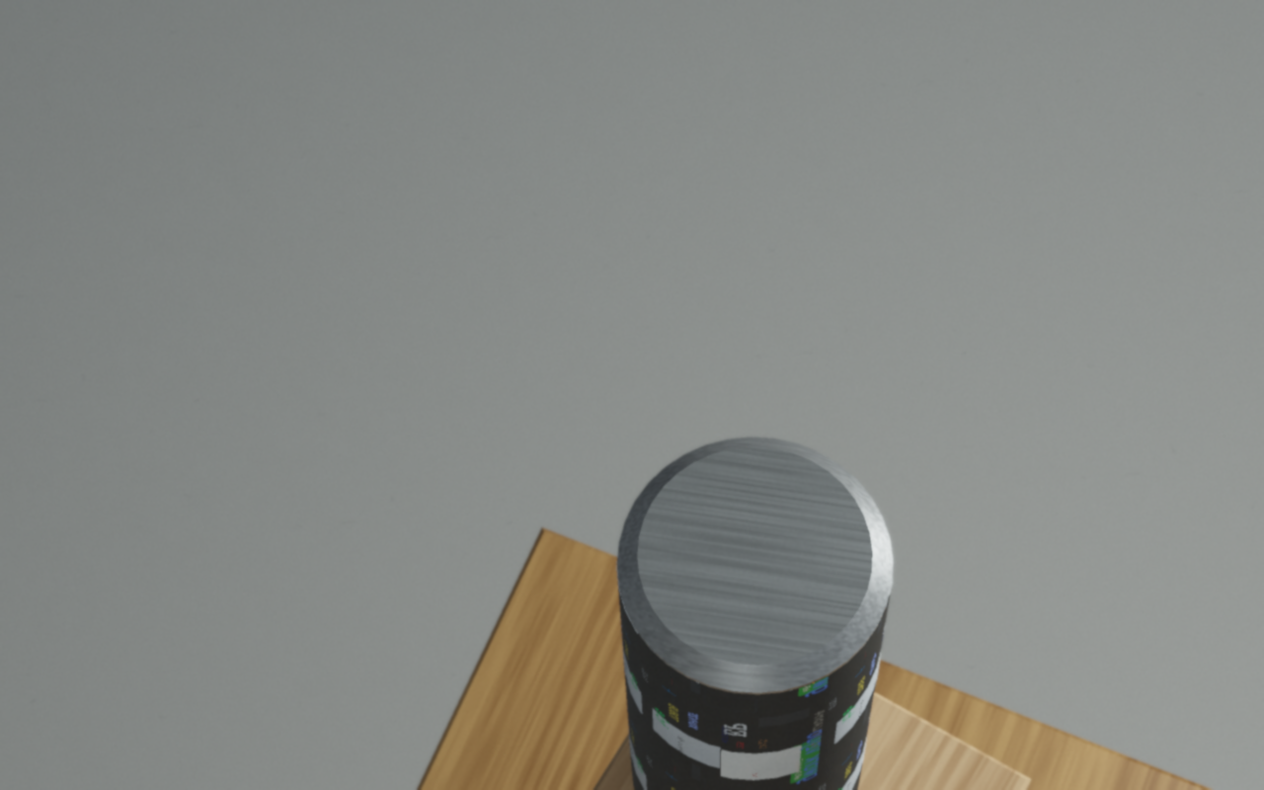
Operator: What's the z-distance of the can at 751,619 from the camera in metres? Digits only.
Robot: 0.534
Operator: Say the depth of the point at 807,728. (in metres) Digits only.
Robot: 0.557
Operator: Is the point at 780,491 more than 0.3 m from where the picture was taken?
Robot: yes
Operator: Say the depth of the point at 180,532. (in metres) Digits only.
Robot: 1.650
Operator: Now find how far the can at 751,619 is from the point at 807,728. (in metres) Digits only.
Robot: 0.035
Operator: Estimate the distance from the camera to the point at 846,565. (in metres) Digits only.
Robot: 0.538
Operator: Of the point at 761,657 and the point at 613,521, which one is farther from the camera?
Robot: point at 613,521
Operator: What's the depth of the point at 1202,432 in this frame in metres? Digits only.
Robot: 1.663
